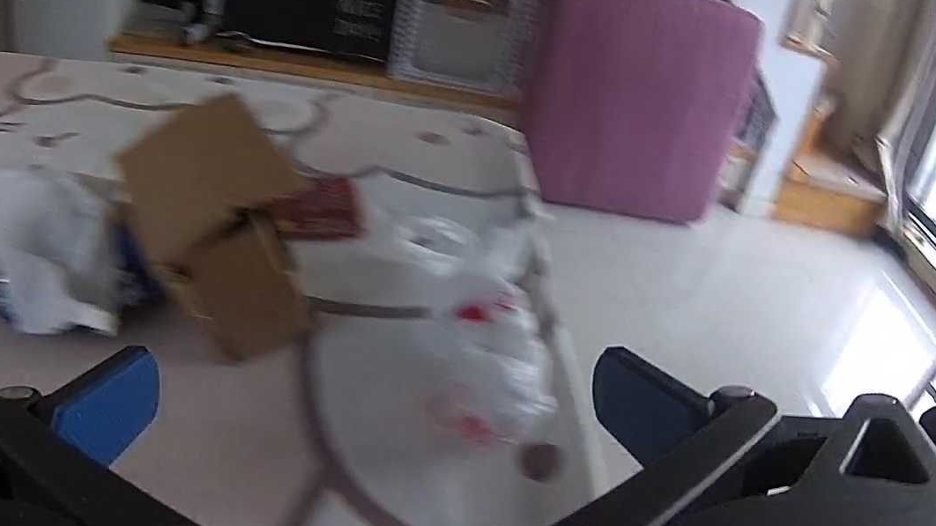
The brown cardboard box seen at (203, 179): how wide? Report lengths in metres.
0.087m

What depth would a depth sensor at the camera report for the brown cardboard box seen at (203, 179)? Report lengths in metres.
0.339m

